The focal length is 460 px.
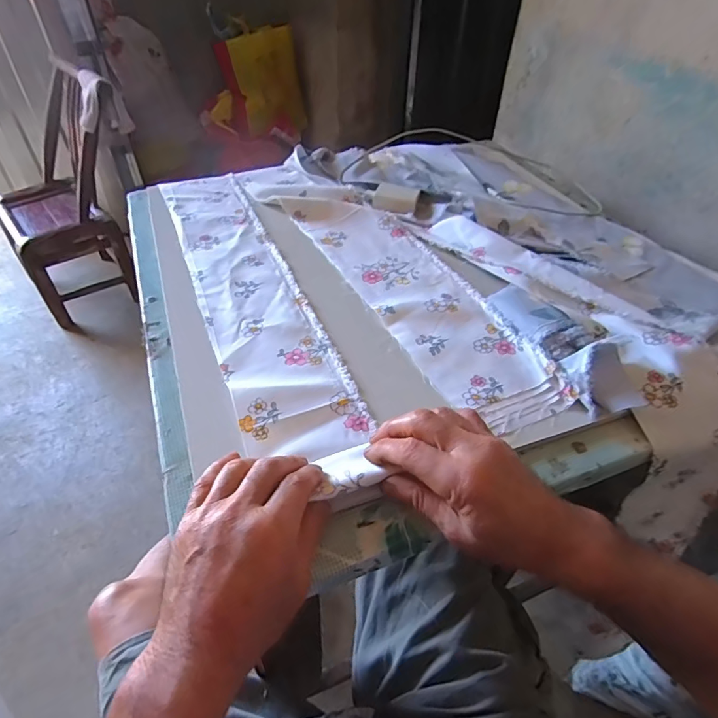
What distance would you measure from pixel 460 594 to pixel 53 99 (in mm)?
1705

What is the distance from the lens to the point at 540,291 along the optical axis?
51.1cm

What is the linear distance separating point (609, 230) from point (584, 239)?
0.209ft

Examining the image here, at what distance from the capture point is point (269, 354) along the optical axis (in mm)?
456

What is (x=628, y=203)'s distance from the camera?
844 mm

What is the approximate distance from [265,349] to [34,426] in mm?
1028

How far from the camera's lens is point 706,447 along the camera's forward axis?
42.8 centimetres

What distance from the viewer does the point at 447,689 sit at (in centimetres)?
43.1

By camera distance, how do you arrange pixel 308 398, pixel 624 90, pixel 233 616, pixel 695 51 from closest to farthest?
pixel 233 616 → pixel 308 398 → pixel 695 51 → pixel 624 90

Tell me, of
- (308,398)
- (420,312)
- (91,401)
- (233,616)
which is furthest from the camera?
(91,401)

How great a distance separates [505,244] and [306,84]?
1880 millimetres

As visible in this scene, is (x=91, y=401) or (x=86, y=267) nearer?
(x=91, y=401)

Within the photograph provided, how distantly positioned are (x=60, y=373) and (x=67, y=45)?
1.00 metres

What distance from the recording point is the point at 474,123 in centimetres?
201.9

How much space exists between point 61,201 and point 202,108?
675mm

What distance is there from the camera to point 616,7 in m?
0.78

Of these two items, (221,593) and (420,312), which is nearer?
(221,593)

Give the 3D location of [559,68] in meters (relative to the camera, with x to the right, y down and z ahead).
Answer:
(0.370, -0.537, 0.894)

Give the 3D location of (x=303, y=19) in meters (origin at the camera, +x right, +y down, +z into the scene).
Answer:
(-0.232, -1.404, 1.990)

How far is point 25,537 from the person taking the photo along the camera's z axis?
955 millimetres

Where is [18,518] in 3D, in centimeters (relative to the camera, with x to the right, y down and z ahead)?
(-74.4, 34.8, 98.5)

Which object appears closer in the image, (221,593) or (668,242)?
(221,593)

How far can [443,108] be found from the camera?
1944 millimetres
